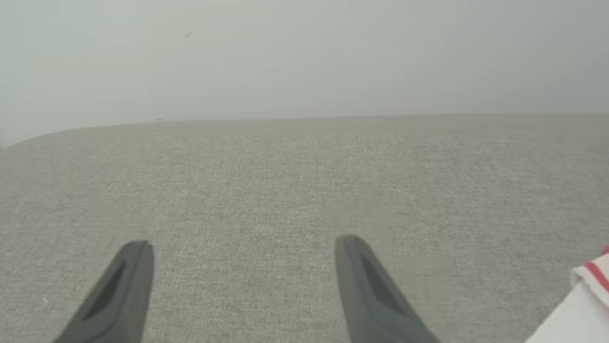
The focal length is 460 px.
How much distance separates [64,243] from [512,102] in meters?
0.53

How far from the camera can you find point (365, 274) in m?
0.09

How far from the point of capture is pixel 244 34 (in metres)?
0.58

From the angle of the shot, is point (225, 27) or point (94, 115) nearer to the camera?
point (225, 27)

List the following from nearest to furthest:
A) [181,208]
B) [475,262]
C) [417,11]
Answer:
1. [475,262]
2. [181,208]
3. [417,11]

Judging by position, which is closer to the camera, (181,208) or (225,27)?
(181,208)

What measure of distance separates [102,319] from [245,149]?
306mm

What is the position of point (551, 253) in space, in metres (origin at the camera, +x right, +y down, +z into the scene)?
(0.128, 0.043, 0.244)

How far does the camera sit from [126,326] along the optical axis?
3.14 inches

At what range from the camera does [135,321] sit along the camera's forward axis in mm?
84

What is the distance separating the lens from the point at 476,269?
0.24m

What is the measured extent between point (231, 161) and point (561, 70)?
42.5cm

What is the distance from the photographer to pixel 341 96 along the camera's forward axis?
1.984 ft

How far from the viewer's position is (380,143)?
14.90 inches

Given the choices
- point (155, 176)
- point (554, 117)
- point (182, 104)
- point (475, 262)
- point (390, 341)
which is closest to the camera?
point (390, 341)

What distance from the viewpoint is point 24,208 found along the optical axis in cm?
32.0

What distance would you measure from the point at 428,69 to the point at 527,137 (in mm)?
229

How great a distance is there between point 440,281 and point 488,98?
16.43 inches

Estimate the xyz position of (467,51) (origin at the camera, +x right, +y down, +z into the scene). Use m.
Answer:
(0.189, -0.139, 0.567)

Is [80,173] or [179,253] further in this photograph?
[80,173]

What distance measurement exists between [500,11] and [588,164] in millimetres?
281

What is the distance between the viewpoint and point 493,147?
359 mm

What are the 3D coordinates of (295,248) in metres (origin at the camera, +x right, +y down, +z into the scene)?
(-0.005, 0.043, 0.257)
